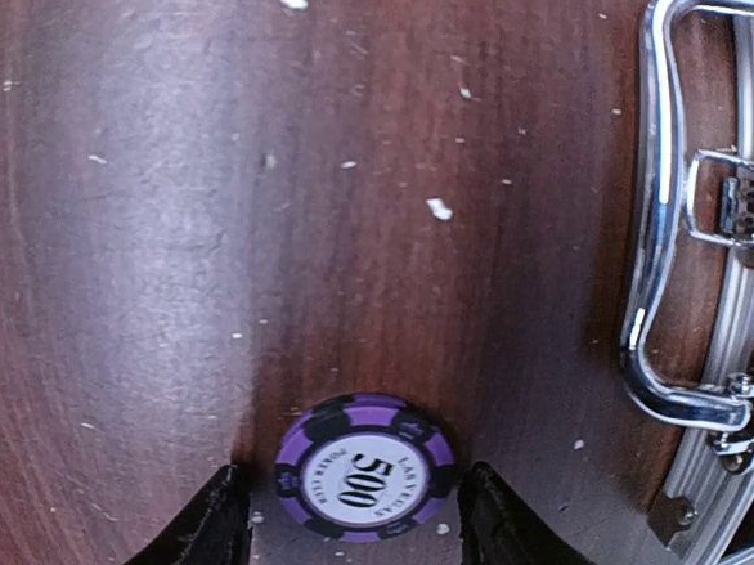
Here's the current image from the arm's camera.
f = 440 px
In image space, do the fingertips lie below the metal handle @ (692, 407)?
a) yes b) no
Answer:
a
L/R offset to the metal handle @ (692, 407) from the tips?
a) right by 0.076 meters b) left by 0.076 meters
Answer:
a
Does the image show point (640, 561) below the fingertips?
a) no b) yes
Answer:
b
